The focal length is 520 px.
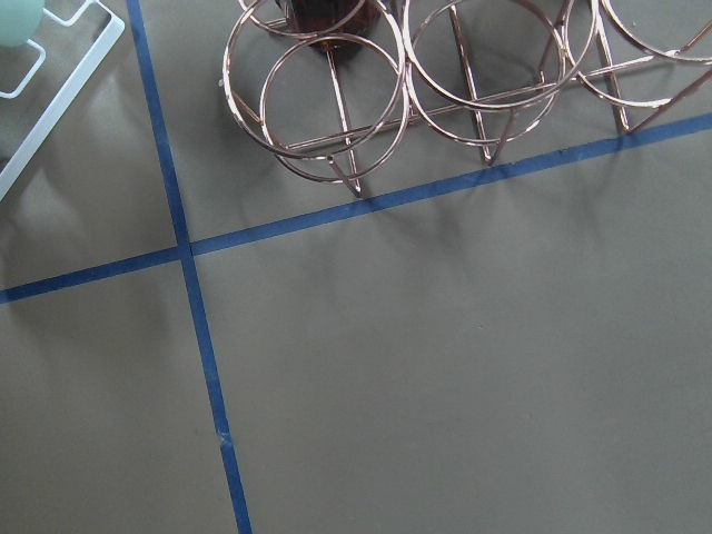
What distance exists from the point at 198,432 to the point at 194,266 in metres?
0.118

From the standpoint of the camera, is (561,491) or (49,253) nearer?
(561,491)

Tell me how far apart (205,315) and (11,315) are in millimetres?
153

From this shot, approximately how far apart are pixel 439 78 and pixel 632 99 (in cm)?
12.4

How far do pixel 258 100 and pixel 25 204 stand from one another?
0.195m

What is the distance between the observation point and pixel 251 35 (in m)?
0.366

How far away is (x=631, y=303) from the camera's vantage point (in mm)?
330

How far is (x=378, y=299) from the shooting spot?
35.2 centimetres

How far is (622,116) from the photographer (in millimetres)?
331

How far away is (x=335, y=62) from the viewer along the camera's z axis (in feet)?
1.175

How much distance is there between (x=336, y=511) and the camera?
1.158 ft

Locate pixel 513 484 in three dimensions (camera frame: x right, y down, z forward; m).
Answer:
(0.103, 0.140, 0.338)

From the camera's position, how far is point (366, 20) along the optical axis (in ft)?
1.118

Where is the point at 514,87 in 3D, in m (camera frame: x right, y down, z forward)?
(0.104, -0.121, 0.342)

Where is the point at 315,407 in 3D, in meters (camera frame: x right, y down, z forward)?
(-0.028, 0.095, 0.356)

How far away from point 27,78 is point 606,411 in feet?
1.525

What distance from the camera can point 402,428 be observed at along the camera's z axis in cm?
34.8

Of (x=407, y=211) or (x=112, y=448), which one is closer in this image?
(x=407, y=211)

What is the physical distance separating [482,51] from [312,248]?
0.175 metres

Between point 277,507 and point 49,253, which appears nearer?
point 277,507

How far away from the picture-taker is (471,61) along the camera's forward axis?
13.63 inches
